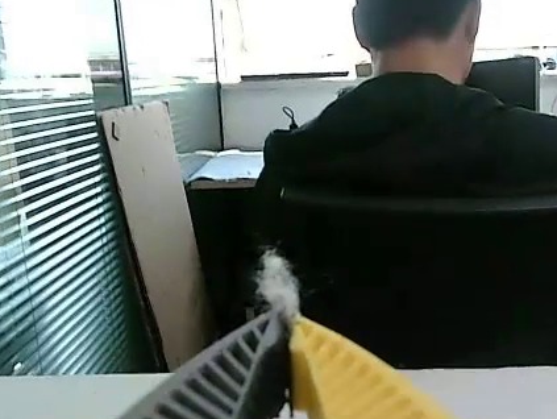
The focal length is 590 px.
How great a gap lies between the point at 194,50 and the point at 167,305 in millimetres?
893

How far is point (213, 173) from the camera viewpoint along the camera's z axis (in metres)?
1.714

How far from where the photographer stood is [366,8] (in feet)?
2.473

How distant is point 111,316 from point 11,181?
0.391 m

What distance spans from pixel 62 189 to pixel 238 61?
140.6 cm

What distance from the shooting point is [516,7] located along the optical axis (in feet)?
6.769

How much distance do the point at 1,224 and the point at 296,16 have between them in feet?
5.356

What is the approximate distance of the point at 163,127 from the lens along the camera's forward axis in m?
1.435

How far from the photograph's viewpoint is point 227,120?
232.5 centimetres

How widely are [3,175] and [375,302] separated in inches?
23.48

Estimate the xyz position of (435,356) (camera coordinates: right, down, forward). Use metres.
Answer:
(0.220, 0.206, 0.823)

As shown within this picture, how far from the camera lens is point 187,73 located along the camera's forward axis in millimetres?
1811

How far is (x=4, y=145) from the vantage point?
958mm

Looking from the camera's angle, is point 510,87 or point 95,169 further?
point 95,169

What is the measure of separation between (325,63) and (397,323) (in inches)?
65.40

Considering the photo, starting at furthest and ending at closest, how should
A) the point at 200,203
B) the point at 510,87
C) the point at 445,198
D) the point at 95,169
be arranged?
the point at 200,203
the point at 95,169
the point at 510,87
the point at 445,198

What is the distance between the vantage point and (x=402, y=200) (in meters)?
0.741

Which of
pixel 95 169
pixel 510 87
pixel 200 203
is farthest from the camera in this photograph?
pixel 200 203

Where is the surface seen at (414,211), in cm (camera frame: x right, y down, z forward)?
(17.0, 0.3, 73.5)

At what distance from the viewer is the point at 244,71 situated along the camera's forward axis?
2.389 meters

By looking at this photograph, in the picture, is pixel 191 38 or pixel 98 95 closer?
pixel 98 95

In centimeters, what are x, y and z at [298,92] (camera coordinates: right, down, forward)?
(7.5, -44.4, 226.0)

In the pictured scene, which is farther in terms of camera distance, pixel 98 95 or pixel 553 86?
pixel 553 86
